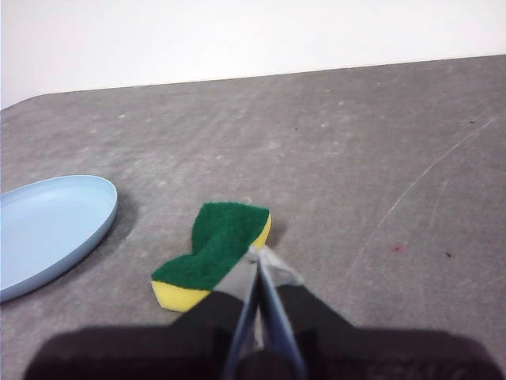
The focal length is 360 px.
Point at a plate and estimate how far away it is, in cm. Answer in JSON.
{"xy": [57, 218], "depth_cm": 41.5}
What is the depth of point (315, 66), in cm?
76.3
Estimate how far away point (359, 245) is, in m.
0.308
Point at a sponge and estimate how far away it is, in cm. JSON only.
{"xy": [227, 226], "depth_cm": 30.4}
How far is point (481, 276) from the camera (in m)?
0.262
